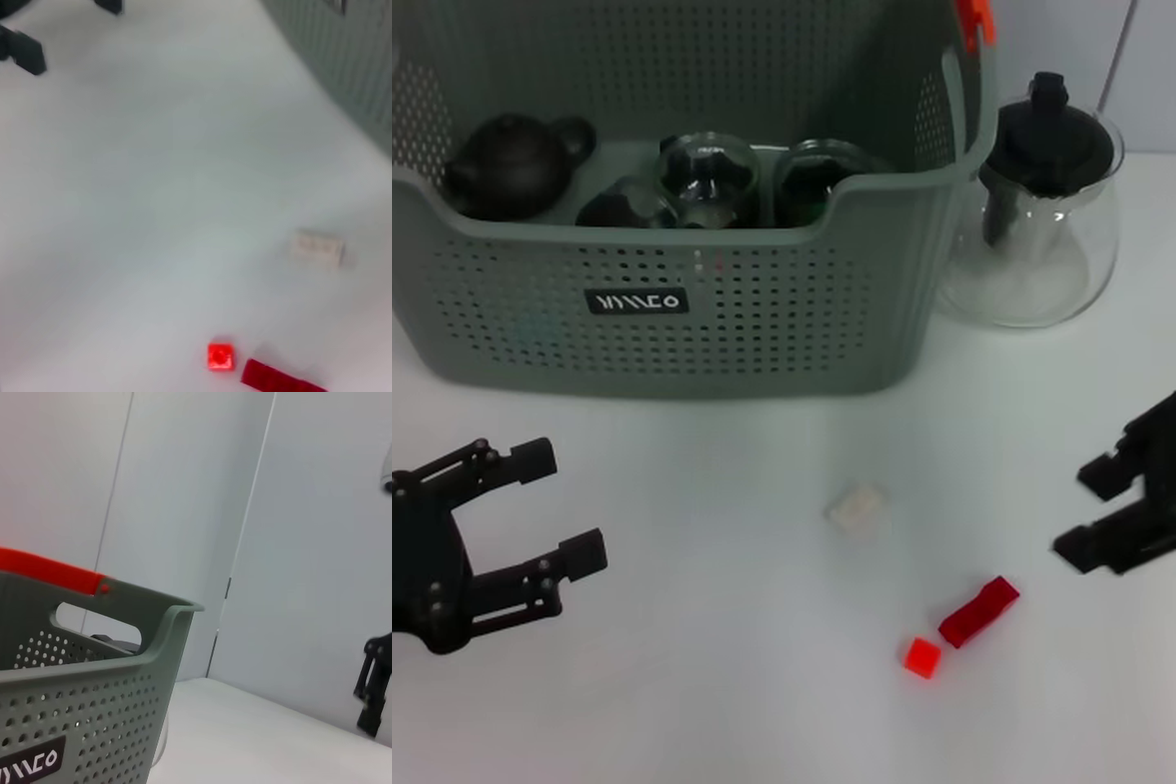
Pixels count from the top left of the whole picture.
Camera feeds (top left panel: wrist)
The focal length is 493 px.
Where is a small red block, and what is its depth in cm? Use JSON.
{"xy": [220, 356], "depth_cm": 32.8}
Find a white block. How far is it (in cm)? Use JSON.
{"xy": [316, 247], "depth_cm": 34.8}
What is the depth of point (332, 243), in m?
0.344
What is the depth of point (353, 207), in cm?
36.0
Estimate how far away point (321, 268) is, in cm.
34.6
